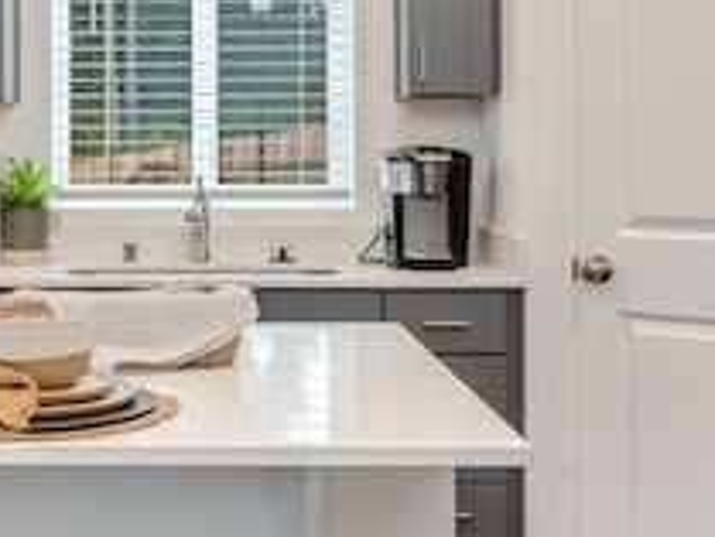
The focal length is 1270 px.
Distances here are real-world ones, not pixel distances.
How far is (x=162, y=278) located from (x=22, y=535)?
6.75 feet

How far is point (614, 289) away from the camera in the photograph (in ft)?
11.0

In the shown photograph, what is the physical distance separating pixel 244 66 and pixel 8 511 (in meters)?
2.62

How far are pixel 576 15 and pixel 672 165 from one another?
0.46 metres

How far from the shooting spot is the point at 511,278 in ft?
11.6

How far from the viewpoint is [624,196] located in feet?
10.9

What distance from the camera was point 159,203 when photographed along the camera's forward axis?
417 centimetres

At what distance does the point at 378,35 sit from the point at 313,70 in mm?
239

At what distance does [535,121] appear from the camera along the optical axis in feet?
11.3

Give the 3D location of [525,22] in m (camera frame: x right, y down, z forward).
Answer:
(0.44, -0.66, 3.47)

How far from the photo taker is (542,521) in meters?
3.51

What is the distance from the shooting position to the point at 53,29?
4073 millimetres

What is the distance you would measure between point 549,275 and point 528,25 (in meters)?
0.66

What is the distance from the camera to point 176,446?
1.43 m

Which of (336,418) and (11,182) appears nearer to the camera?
(336,418)

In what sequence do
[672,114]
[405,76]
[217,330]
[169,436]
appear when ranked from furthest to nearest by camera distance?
[405,76] → [672,114] → [217,330] → [169,436]

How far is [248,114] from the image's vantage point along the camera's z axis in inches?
166

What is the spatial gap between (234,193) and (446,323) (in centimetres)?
100

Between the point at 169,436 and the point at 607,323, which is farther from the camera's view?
the point at 607,323

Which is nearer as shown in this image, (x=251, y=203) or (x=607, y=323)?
(x=607, y=323)

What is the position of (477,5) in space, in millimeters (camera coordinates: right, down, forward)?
(344, -774, 3763)

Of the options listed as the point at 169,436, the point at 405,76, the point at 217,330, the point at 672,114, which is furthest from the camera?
the point at 405,76

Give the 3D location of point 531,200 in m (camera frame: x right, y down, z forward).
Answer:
(0.45, -0.19, 3.47)
